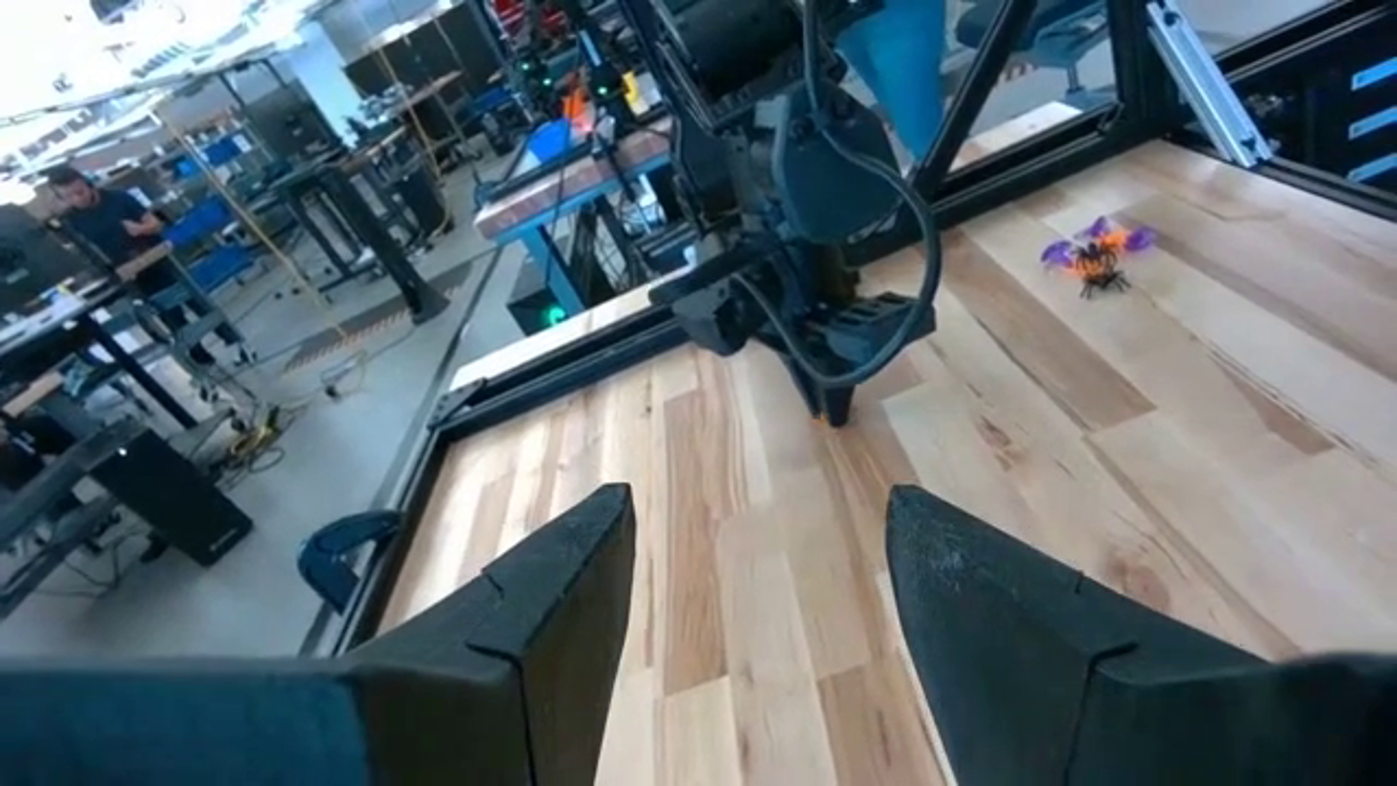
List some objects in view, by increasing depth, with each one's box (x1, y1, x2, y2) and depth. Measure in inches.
- wooden workbench: [384, 142, 1397, 786]; 15.7 in
- wooden workbench: [474, 118, 672, 240]; 64.3 in
- blue storage bin: [528, 120, 572, 164]; 75.3 in
- black computer tower: [506, 260, 565, 336]; 86.6 in
- black computer tower: [92, 430, 251, 568]; 110.8 in
- blue storage bin: [162, 196, 234, 249]; 183.0 in
- blue storage bin: [188, 247, 253, 293]; 190.5 in
- computer monitor: [247, 87, 341, 159]; 193.8 in
- blue storage bin: [469, 87, 513, 114]; 223.4 in

